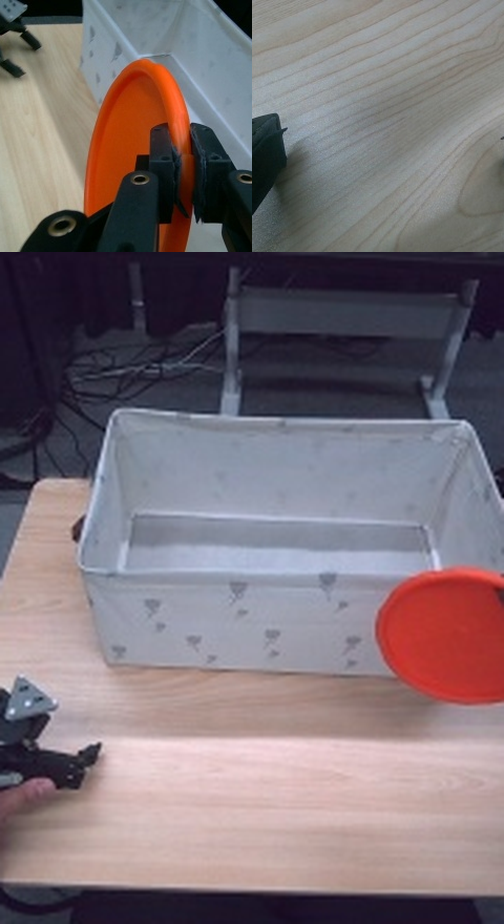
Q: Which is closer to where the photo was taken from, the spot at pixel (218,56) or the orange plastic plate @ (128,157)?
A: orange plastic plate @ (128,157)
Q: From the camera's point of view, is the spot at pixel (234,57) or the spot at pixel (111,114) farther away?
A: spot at pixel (234,57)
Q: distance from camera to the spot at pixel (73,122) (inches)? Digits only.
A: 17.9
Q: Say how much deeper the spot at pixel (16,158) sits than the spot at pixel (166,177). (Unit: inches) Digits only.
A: 12.5
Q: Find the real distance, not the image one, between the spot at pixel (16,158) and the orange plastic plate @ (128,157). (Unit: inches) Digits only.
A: 10.3
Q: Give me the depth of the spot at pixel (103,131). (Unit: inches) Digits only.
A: 9.6
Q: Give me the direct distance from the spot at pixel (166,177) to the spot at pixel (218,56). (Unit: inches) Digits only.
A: 19.5
